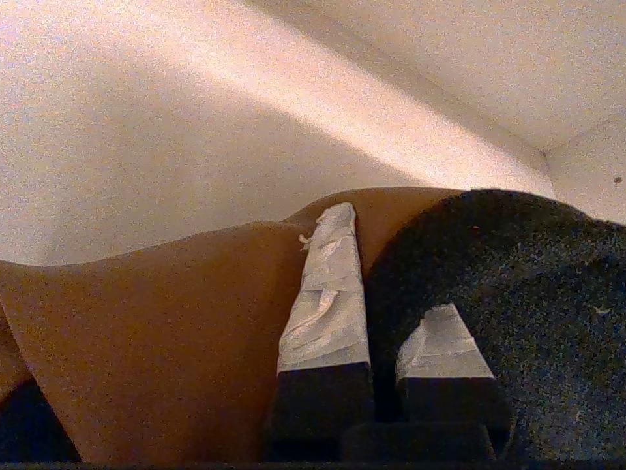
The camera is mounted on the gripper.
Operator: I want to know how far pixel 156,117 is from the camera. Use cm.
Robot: 34 centimetres
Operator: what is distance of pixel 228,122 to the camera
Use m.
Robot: 0.38 metres
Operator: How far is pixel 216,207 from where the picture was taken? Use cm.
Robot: 34 centimetres
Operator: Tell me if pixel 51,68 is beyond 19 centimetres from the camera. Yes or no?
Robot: Yes
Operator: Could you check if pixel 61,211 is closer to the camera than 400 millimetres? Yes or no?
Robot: Yes
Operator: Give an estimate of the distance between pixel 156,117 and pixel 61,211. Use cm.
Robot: 11 centimetres
